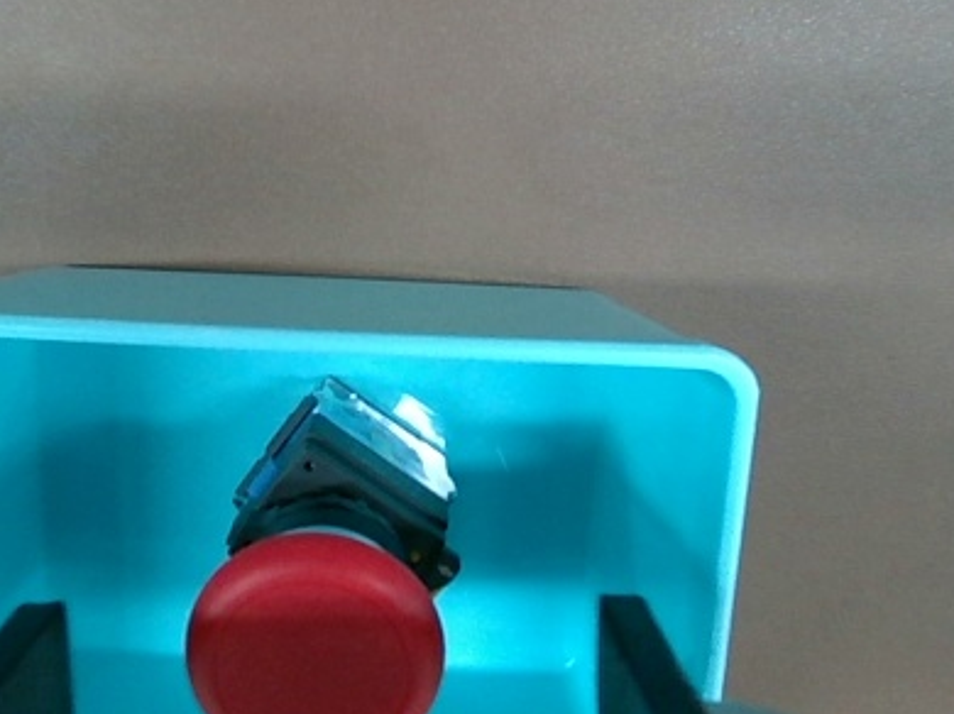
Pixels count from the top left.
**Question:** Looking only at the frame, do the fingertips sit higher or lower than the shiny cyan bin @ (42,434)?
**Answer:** In the frame, the fingertips appear lower than the shiny cyan bin @ (42,434).

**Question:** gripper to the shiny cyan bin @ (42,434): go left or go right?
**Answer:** That's left.

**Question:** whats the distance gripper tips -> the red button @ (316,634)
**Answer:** Distance is 3.2 centimeters.

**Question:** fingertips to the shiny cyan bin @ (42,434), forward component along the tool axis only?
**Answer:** 4.8 centimeters ahead.

